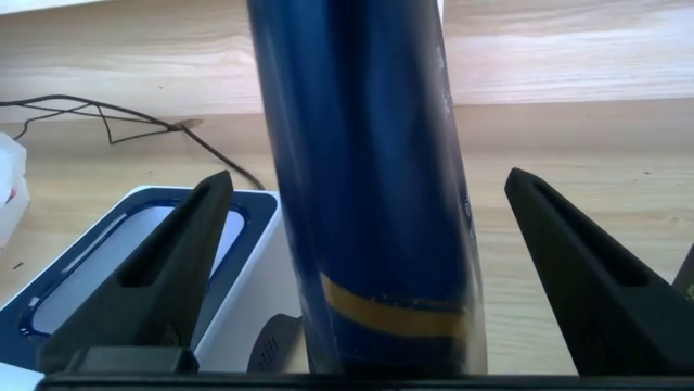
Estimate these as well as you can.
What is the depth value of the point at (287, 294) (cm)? Roughly 15.3 centimetres from the viewpoint.
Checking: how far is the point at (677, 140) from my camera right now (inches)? I'd estimate 11.4 inches.
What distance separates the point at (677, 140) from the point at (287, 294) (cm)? Close to 33.9 centimetres.
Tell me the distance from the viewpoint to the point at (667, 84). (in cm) Approximately 34.9 centimetres.
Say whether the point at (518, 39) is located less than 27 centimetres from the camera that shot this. No.
